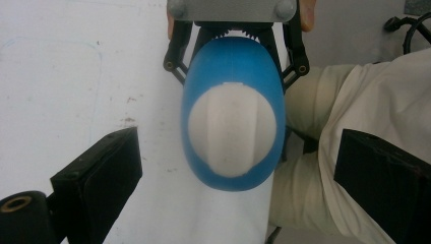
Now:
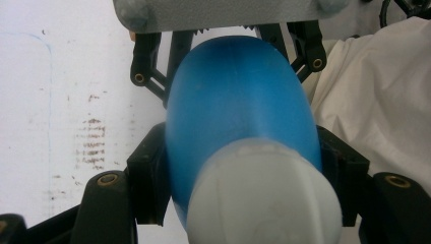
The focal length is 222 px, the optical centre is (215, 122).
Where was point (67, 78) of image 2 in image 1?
[112, 82]
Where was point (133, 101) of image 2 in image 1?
[164, 105]
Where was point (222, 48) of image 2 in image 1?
moved
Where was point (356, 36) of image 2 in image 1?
[376, 62]
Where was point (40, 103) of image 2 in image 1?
[87, 100]
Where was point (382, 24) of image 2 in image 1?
[406, 53]
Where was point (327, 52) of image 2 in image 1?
[345, 75]
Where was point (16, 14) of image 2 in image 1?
[79, 28]
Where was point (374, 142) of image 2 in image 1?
hidden
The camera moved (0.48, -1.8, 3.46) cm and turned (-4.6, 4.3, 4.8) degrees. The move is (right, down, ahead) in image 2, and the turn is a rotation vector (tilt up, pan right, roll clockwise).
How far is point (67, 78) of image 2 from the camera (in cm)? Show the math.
Match in image 1: (112, 82)
Lens distortion: small
Corrected for the turn = (112, 82) rotated by (4.6, -4.3, -4.8) degrees = (85, 71)
Disparity in x = 85 - 67 = 18 px
Pixels from centre = 85 - 215 = -130 px
Depth = (focal length * move right - pixels from centre * move ahead) / disparity = (222 * 0.48 - (-130) * 3.46) / 18 = (106.56 - (-449.8)) / 18 = 556.36 / 18 = 30.9 cm
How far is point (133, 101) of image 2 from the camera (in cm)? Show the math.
Match in image 1: (164, 105)
Lens distortion: small
Corrected for the turn = (164, 105) rotated by (4.6, -4.3, -4.8) degrees = (144, 92)
Disparity in x = 144 - 133 = 11 px
Pixels from centre = 144 - 215 = -71 px
Depth = (focal length * move right - pixels from centre * move ahead) / disparity = (222 * 0.48 - (-71) * 3.46) / 11 = (106.56 - (-245.66)) / 11 = 352.22 / 11 = 32.0 cm
